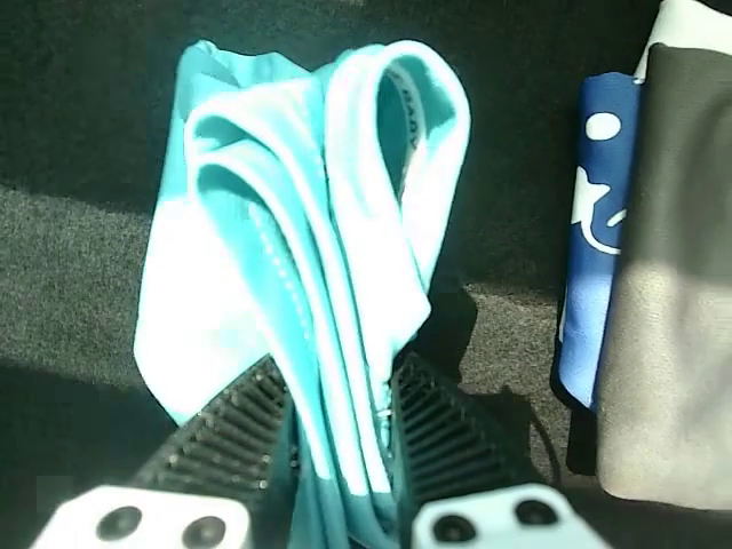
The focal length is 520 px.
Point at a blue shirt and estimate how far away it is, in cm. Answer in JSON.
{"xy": [596, 229], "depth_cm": 19.6}
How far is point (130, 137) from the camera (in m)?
0.227
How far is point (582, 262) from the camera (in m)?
0.202
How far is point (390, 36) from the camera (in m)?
0.212
